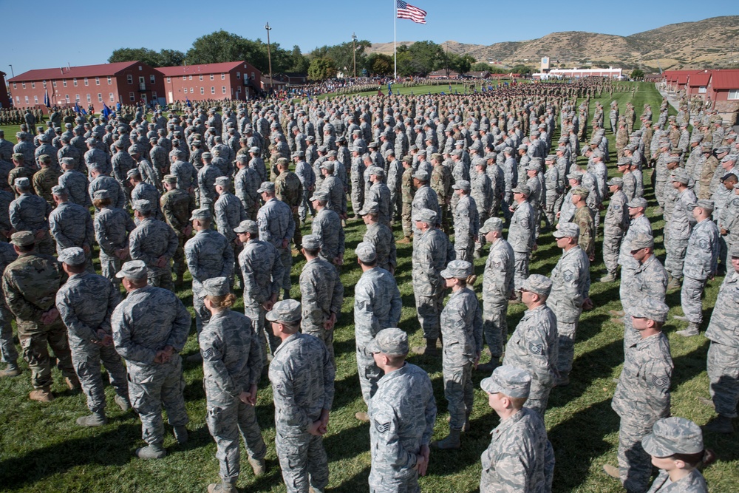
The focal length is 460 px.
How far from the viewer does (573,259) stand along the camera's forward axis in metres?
6.57

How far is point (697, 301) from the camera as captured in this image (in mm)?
7613

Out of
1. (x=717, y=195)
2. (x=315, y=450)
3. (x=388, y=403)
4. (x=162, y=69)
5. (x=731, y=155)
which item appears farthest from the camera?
(x=162, y=69)

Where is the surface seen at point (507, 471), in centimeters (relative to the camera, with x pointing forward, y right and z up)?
(343, 103, -169)

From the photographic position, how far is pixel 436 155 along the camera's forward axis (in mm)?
12188

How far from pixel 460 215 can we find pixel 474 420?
4.37 meters

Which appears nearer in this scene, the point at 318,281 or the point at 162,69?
the point at 318,281

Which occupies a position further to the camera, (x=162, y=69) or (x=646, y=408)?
(x=162, y=69)

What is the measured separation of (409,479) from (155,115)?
26.8 metres

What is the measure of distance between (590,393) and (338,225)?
487 cm

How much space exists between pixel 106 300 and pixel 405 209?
7716 mm

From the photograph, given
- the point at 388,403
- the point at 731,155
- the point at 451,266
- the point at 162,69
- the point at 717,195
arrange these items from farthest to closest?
1. the point at 162,69
2. the point at 731,155
3. the point at 717,195
4. the point at 451,266
5. the point at 388,403

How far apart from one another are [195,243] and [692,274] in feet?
26.4

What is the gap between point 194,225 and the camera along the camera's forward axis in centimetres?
707

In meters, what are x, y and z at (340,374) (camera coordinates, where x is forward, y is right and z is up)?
(6.93, -0.44, -1.94)

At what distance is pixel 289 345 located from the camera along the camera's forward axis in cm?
419

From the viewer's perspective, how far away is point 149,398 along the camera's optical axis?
516 centimetres

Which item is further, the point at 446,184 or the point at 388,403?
the point at 446,184

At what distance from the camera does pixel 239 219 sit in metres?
9.48

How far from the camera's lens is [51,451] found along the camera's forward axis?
5.51 m

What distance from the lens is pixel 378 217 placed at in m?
8.52

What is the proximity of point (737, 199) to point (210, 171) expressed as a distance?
11.5 m

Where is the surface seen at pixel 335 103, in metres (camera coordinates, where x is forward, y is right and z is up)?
(33.12, -2.43, 10.38)
